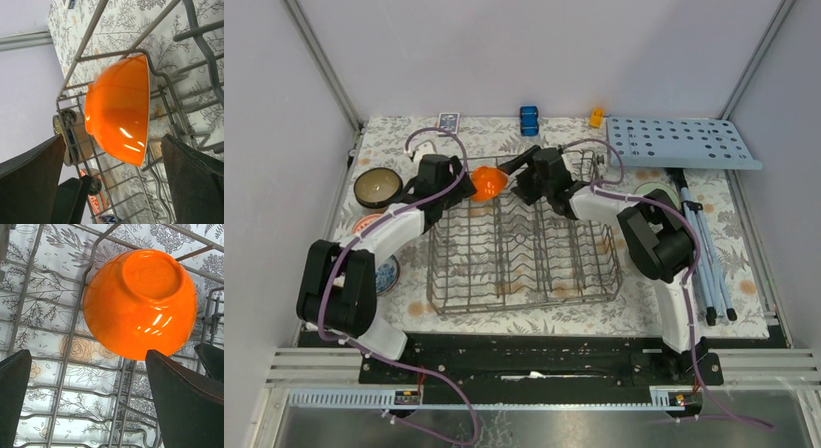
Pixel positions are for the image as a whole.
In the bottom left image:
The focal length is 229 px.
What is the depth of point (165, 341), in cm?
19.4
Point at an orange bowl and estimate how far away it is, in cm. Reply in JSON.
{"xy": [140, 302], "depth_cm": 18.1}
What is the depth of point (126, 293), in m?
0.18
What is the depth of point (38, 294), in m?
0.24
